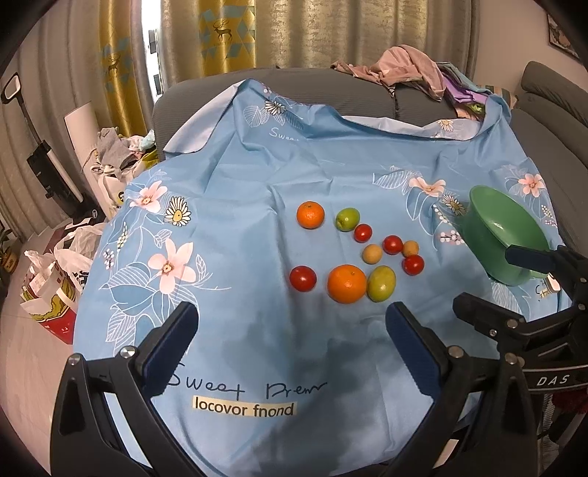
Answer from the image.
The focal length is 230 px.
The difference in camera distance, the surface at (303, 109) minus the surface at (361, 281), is 280 millimeters.
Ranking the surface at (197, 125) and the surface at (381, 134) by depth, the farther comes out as the surface at (381, 134).
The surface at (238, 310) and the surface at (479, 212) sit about 358 millimeters from each other.
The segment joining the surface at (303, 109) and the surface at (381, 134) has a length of 256 millimeters.
